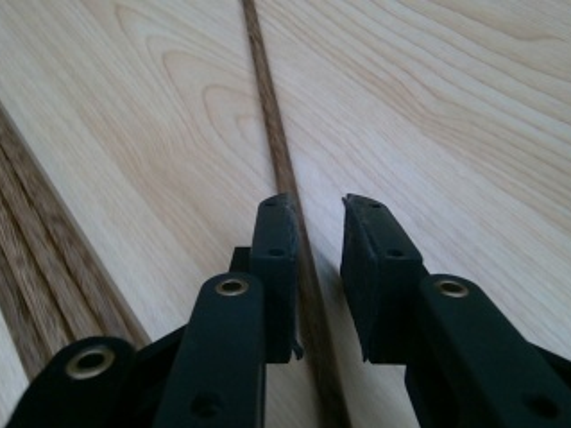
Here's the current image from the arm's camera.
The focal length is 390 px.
Q: Looking at this photo, is pixel (249, 151) or pixel (33, 61) farther from where the picture was taken?
A: Pixel (33, 61)
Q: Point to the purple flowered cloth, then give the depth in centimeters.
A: I can't answer that: there isn't a purple flowered cloth in the photo.
Q: Please tell me the depth of the single dark wooden chopstick at (267, 108) as seen from the camera.
A: 14.9 cm
